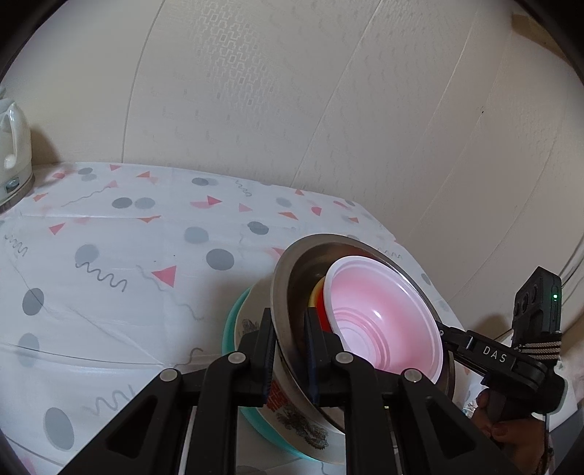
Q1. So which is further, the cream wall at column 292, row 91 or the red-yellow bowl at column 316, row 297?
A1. the cream wall

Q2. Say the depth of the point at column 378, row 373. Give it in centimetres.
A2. 7.2 cm

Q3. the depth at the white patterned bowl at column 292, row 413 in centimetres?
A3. 11.6 cm

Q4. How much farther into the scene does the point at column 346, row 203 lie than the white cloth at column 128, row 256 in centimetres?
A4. 35.5 cm

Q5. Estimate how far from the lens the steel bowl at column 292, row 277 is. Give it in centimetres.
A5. 14.3 cm

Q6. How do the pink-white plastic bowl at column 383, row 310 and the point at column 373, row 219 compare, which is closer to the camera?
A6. the pink-white plastic bowl at column 383, row 310

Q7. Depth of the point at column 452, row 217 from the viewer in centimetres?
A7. 73.4 cm

